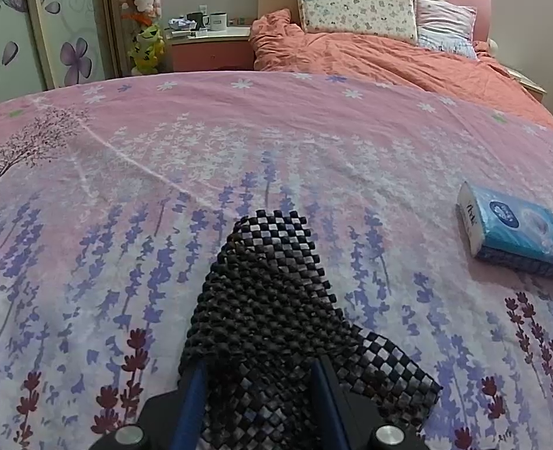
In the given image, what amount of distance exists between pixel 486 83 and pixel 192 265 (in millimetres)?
1779

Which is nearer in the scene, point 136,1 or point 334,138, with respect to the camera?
point 334,138

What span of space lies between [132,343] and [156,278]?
3.4cm

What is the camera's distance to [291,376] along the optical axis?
0.12m

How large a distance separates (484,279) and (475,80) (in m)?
1.67

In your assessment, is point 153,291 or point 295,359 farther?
point 153,291

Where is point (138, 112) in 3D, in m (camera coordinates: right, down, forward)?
(-0.117, -0.102, 0.287)

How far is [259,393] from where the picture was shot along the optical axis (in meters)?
0.11

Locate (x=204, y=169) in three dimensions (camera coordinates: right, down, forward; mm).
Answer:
(-44, -36, 219)

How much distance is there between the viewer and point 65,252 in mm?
162

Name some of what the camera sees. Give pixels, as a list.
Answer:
- black checkered mesh mat (268, 301)

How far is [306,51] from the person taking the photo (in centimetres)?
130.3

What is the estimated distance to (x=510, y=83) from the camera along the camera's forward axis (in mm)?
1520

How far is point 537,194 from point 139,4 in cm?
201.3

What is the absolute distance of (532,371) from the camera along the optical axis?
126mm

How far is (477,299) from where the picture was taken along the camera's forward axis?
0.15 m

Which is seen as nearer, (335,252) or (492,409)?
(492,409)

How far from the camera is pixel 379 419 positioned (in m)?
0.08
